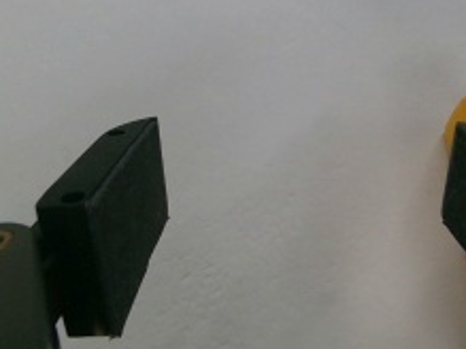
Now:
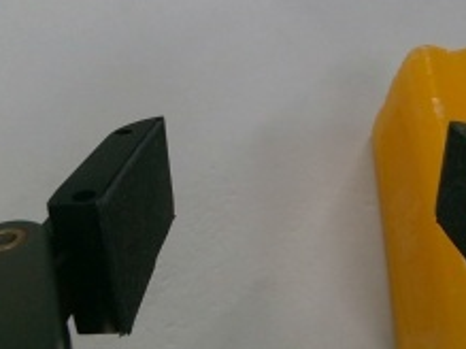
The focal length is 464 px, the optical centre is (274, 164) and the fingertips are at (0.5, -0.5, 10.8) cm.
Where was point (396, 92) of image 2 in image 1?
out of view
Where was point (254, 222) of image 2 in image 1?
[316, 227]
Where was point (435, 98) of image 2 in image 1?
out of view
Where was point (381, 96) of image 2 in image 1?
[464, 86]
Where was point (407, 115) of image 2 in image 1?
out of view
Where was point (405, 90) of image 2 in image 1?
out of view
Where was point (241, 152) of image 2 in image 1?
[297, 151]
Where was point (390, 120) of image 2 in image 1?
out of view
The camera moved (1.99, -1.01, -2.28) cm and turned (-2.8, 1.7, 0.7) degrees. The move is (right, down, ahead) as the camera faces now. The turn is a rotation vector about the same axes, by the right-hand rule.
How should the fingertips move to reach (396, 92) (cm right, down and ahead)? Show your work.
In image 1: out of view, so can't triangulate
Depth by eye ~ 17.4 cm
Right of the camera = (x - centre x) * depth / focal length = (396 - 274) * 17.4 / 464 = 4.6 cm
Down from the camera = (y - centre y) * depth / focal length = (92 - 164) * 17.4 / 464 = -2.7 cm
Offset = (right, down, depth) - fingertips = (4.6, -2.7, 17.4) - (0.5, -0.5, 10.8) = (4.1, -2.2, 6.6) cm
Between the fingers? no
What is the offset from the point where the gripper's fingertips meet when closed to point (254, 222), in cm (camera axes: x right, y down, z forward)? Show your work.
In image 1: (316, 227)
Lens distortion: small
Corrected for the turn = (316, 227) rotated by (2.8, -1.7, -0.7) degrees = (303, 203)
Shift in x = 303 - 254 = 49 px
Pixels from centre = 303 - 274 = 29 px
Depth = (focal length * move right - pixels from centre * move ahead) / shift = (464 * 1.99 - 29 * (-2.28)) / 49 = (923.36 - (-66.12)) / 49 = 989.48 / 49 = 20.2 cm
Right of the camera = (x - centre x) * depth / focal length = (254 - 274) * 20.2 / 464 = -0.9 cm
Down from the camera = (y - centre y) * depth / focal length = (222 - 164) * 20.2 / 464 = 2.5 cm
Offset = (right, down, depth) - fingertips = (-0.9, 2.5, 20.2) - (0.5, -0.5, 10.8) = (-1.4, 3.0, 9.4) cm
Between the fingers? no
